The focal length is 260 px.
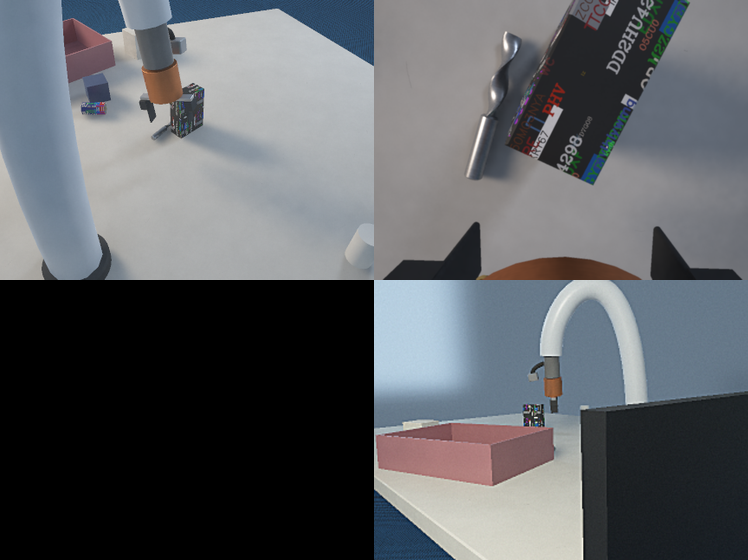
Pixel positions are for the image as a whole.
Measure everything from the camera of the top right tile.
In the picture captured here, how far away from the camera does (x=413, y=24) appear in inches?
5.83

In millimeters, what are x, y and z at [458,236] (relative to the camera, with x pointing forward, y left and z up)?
(173, 68, -64)

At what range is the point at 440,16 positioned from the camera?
0.490 feet

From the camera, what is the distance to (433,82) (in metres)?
0.155

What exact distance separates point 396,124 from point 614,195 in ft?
0.485

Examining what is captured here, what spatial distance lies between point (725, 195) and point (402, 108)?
9.15 inches

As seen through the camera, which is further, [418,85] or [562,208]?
[562,208]

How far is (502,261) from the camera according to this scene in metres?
0.180

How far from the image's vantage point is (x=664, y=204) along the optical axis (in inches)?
7.58

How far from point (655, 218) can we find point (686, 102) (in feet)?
0.286

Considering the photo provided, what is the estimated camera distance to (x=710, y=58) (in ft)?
0.587

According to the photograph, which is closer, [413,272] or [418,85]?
[413,272]

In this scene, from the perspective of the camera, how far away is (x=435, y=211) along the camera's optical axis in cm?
16.7

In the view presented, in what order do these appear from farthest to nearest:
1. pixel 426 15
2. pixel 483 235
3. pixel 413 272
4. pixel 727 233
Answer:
1. pixel 727 233
2. pixel 483 235
3. pixel 426 15
4. pixel 413 272

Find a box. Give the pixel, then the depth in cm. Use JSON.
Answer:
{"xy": [591, 81], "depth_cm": 7.7}

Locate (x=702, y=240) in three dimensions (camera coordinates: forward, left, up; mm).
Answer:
(203, -110, -78)

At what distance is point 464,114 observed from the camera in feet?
0.526
